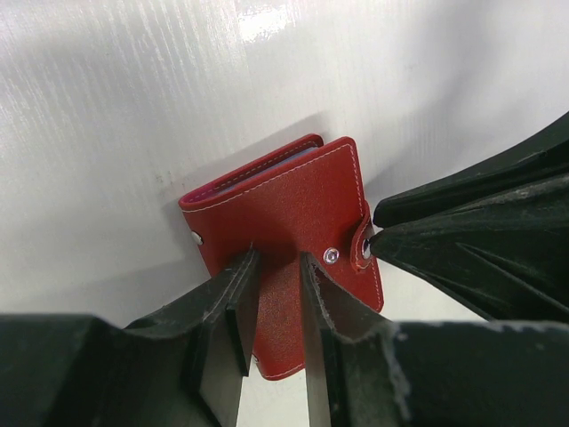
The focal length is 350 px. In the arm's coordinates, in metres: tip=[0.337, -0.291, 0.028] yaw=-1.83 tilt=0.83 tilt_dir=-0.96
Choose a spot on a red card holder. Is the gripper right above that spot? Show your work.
Red card holder: at (295, 200)
Where the gripper would land: (271, 256)
Error right in the image ~ 0.010 m
Error up in the image ~ 0.024 m
Image right, in the arm's axes = (cos(yaw), sin(yaw)) = (cos(-1.83), sin(-1.83)) = (-0.256, -0.967)
Image up, in the arm's axes = (-sin(yaw), cos(yaw)) = (0.967, -0.256)
Move = error right * image right + error up * image up = 0.010 * (-0.256, -0.967) + 0.024 * (0.967, -0.256) = (0.021, -0.016) m
Target = tip + move = (0.337, -0.291) + (0.021, -0.016) = (0.358, -0.307) m
Length of the move = sqrt(0.021**2 + (-0.016)**2) = 0.026 m
Lined up (within 0.02 m)? 0.026 >= 0.02, so no
